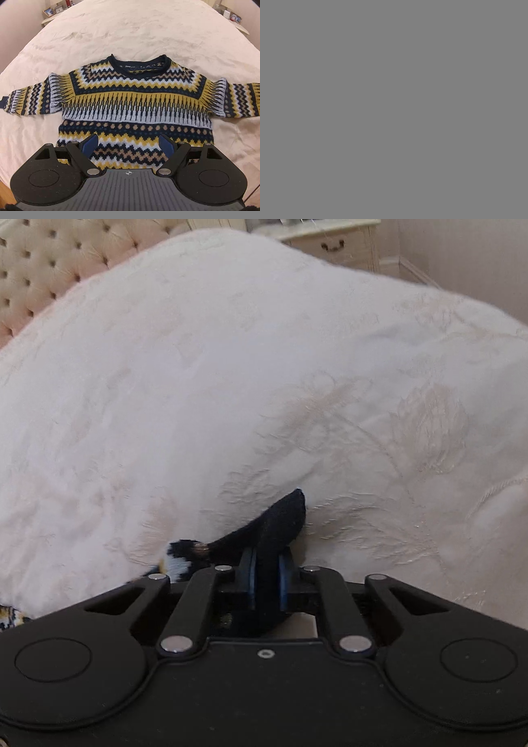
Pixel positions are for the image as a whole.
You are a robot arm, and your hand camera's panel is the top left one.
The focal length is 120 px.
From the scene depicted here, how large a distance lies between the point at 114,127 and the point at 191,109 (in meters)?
0.192

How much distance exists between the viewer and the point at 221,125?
25.4 cm

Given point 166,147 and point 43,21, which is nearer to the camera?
point 166,147

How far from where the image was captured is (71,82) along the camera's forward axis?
334mm

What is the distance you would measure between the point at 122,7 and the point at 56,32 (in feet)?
1.605

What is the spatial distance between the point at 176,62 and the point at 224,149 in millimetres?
293

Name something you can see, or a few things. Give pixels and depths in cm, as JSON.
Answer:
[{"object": "small knit sweater", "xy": [133, 100], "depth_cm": 29.7}]

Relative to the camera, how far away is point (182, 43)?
1.317ft

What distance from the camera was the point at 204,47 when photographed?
1.290 feet

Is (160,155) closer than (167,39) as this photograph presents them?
Yes

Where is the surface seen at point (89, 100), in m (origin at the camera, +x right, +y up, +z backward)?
(-0.101, 0.020, -0.301)

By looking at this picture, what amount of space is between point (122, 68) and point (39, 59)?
16.19 inches

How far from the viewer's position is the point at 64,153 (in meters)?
0.084

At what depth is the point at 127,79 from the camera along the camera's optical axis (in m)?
0.326

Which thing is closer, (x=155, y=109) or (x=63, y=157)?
(x=63, y=157)

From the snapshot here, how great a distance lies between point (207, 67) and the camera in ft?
1.103

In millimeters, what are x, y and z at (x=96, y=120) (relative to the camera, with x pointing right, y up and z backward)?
(-76, -28, -272)

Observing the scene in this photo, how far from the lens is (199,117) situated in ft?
0.857
